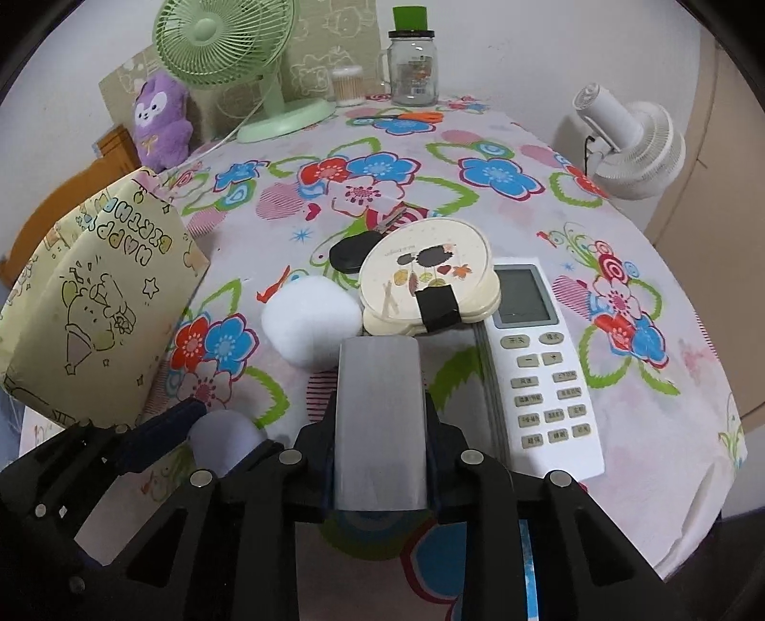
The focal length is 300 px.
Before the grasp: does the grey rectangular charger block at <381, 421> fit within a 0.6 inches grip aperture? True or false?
False
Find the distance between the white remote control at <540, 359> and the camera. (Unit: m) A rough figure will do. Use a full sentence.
The white remote control at <540, 359> appears at a camera distance of 0.11 meters.
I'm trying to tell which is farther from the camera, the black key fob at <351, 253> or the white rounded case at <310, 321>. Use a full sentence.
Between the white rounded case at <310, 321> and the black key fob at <351, 253>, the one that lies farther from the camera is the black key fob.
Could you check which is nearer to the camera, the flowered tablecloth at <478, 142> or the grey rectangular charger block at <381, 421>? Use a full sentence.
Between the flowered tablecloth at <478, 142> and the grey rectangular charger block at <381, 421>, the one more in the foreground is the grey rectangular charger block.
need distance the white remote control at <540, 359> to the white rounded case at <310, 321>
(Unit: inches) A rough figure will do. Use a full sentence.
From the white remote control at <540, 359> to the white rounded case at <310, 321> it is 4 inches.
